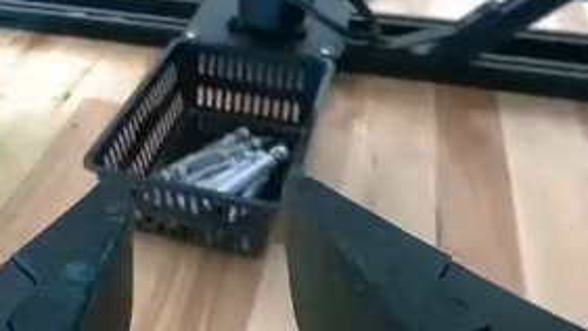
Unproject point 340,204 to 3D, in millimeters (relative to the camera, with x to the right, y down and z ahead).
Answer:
(6, 5, 95)

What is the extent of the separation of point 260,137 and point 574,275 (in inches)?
7.76

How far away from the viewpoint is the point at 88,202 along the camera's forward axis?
0.089m

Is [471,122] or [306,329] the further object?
[471,122]

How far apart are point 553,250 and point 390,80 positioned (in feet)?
0.611

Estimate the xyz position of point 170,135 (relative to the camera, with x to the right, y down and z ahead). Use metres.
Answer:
(-0.085, -0.020, 0.458)

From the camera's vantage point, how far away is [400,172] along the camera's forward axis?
0.458 meters

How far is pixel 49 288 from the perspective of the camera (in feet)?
0.215

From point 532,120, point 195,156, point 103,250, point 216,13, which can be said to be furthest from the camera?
point 216,13

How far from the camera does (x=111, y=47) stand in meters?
0.564

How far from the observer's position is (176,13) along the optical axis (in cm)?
60.1

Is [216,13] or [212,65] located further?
[216,13]

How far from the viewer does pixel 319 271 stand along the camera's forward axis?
0.091 m

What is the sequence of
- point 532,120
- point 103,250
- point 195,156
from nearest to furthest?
point 103,250 < point 195,156 < point 532,120

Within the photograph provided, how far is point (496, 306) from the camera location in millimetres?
71

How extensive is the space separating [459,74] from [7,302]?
51.0 centimetres

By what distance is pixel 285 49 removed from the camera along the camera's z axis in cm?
51.9

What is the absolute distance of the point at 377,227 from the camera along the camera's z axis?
89 millimetres

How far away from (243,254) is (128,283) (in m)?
0.293

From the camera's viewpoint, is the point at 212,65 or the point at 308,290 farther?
the point at 212,65

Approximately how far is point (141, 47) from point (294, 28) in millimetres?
134

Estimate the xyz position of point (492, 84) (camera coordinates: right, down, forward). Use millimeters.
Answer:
(145, -62, 543)

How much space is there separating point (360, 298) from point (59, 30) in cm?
55.5
